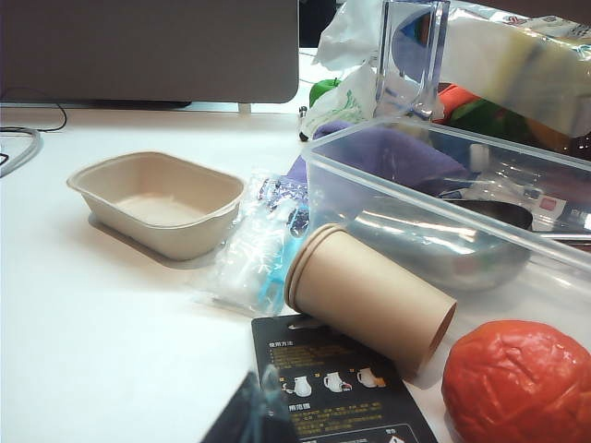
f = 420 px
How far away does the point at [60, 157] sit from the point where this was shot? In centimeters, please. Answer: It's about 59.6 cm away.
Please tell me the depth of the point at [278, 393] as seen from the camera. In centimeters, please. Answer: Roughly 25.9 cm.
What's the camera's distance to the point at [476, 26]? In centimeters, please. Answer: 40.1 cm from the camera.
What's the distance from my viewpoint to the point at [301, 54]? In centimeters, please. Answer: 128.7 cm from the camera.
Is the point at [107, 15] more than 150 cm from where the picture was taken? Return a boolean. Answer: false
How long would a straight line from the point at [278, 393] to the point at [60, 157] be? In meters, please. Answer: 0.510 m or so.
